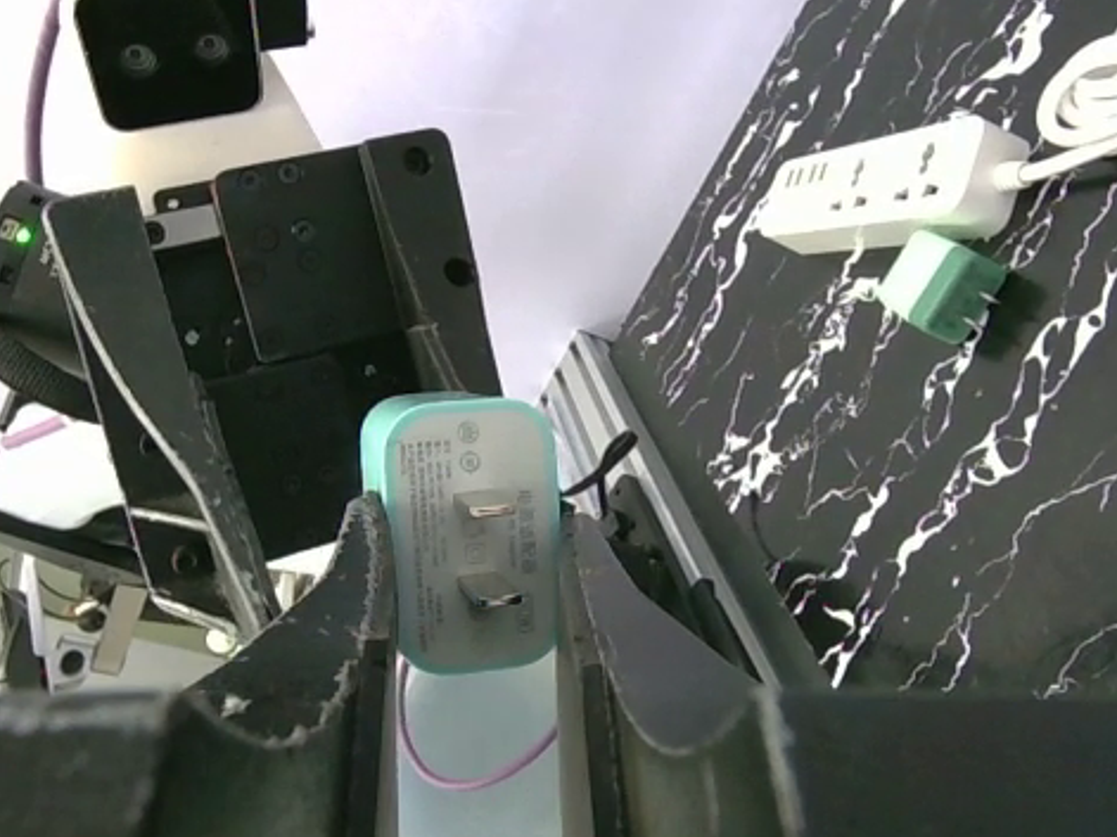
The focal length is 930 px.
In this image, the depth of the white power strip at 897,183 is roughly 464mm.
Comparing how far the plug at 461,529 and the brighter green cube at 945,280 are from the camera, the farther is the brighter green cube.
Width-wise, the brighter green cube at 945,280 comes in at 48mm.
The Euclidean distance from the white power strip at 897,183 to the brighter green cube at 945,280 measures 69mm.
